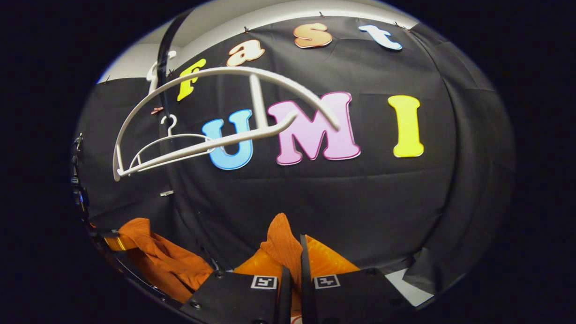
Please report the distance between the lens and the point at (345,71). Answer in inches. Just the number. 18.4
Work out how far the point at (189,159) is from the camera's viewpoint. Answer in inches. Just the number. 29.1
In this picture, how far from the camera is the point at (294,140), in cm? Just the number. 58.2
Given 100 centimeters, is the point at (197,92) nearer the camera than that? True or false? True
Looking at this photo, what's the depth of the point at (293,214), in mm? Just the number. 625
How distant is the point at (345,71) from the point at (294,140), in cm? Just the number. 39.9
